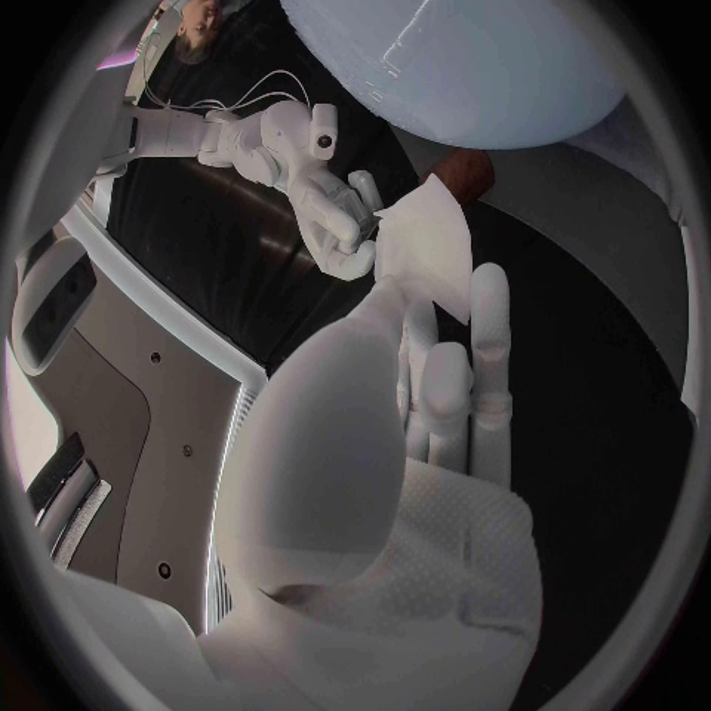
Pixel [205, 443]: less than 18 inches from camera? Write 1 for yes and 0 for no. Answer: 0
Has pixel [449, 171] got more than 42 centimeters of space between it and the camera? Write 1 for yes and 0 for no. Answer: 0
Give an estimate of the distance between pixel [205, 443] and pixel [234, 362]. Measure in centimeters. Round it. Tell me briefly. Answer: As the crow flies, pixel [205, 443] to pixel [234, 362] is 58 centimeters.
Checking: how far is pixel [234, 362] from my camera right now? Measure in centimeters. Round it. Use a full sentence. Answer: From where the picture was taken, pixel [234, 362] is about 143 centimeters away.
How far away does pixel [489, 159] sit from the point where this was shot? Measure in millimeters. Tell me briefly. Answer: From the lens, pixel [489, 159] is about 225 millimeters away.
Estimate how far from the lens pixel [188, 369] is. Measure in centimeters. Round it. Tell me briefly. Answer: Measured from the camera, pixel [188, 369] is 113 centimeters away.
